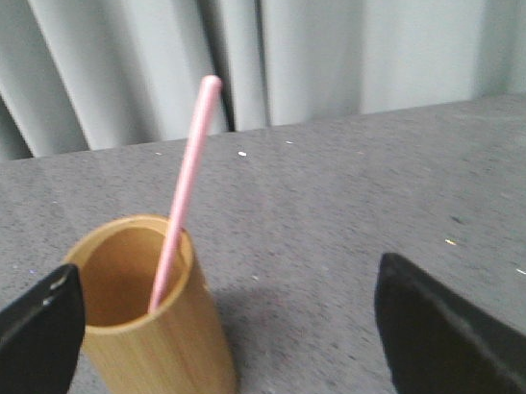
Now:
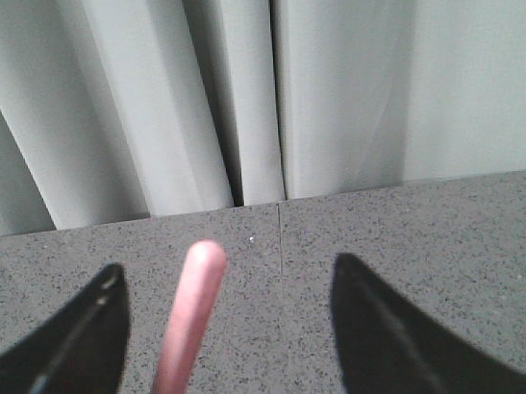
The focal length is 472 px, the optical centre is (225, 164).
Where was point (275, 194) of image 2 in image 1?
[260, 122]
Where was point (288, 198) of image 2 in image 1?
[271, 125]
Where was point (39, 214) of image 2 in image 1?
[77, 136]
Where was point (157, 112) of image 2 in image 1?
[171, 54]
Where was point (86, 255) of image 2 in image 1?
[116, 164]
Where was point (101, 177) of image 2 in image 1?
[125, 107]
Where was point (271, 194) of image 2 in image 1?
[257, 122]
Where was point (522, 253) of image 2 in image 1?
[433, 156]
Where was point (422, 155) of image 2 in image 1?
[374, 92]
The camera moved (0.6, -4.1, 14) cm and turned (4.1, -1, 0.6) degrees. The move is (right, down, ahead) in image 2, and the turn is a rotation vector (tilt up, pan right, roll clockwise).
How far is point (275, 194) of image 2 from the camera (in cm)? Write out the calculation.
Same point in image 1: (260, 122)
Lens distortion: small
Corrected for the turn = (260, 122) rotated by (-4.1, 1, -0.6) degrees = (268, 155)
Parallax in y = 155 - 194 = -39 px
Pixels from centre = 155 - 164 = -9 px
Depth = (focal length * move down - pixels from centre * move ahead) / parallax = (472 * (-4.1) - (-9) * 14) / (-39) = (-1935.2 - (-126)) / (-39) = -1809.2 / (-39) = 46.4 cm
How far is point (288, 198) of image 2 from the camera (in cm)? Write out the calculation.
Same point in image 1: (271, 125)
Lens distortion: small
Corrected for the turn = (271, 125) rotated by (-4.1, 1, -0.6) degrees = (279, 158)
Parallax in y = 158 - 198 = -40 px
Pixels from centre = 158 - 164 = -6 px
Depth = (focal length * move down - pixels from centre * move ahead) / parallax = (472 * (-4.1) - (-6) * 14) / (-40) = (-1935.2 - (-84)) / (-40) = -1851.2 / (-40) = 46.3 cm
